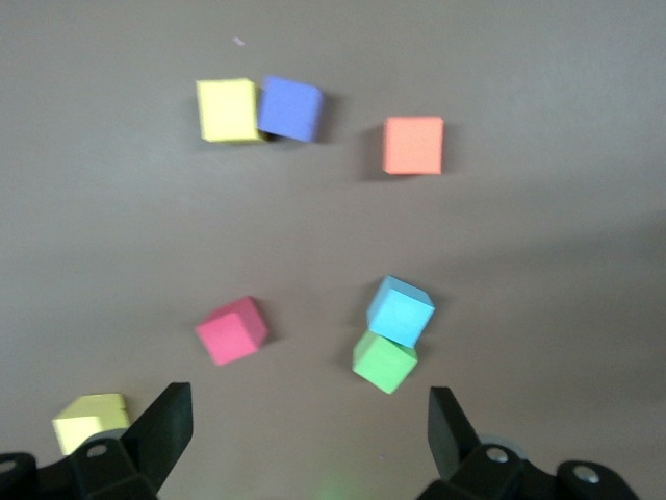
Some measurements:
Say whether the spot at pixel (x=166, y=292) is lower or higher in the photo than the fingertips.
higher
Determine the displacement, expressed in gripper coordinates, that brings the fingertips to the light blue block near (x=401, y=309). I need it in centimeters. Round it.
right: 9 centimeters; down: 3 centimeters; forward: 32 centimeters
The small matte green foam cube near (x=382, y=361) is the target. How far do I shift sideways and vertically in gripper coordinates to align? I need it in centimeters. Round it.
right: 7 centimeters; down: 10 centimeters
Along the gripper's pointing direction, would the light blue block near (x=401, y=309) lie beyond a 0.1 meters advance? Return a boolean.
true
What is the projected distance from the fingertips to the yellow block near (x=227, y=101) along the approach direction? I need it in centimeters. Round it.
approx. 30 centimeters
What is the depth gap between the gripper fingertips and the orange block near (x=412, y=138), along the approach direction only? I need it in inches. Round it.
approx. 12 inches
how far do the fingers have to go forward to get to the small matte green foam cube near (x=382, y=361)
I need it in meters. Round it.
approx. 0.33 meters
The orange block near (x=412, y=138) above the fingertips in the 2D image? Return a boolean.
true
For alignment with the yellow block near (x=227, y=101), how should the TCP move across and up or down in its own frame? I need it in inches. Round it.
left: 4 inches; up: 8 inches
